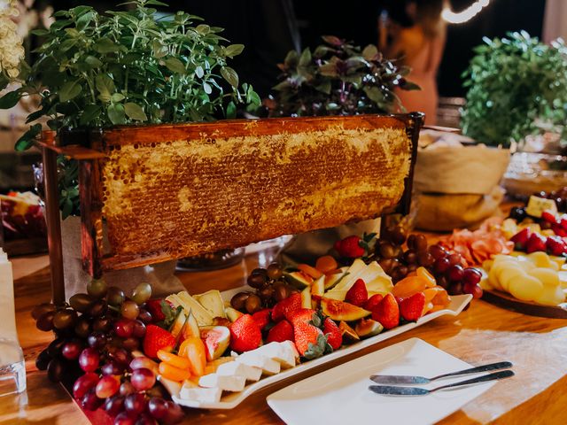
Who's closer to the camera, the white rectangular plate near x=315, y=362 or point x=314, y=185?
the white rectangular plate near x=315, y=362
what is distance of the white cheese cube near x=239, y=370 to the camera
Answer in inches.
31.0 inches
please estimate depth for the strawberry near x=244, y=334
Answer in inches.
33.3 inches
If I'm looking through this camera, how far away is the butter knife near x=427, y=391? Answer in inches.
32.1 inches
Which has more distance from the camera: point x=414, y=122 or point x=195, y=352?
point x=414, y=122
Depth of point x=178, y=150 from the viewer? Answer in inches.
33.3 inches
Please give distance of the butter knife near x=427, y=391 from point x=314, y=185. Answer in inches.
11.2 inches
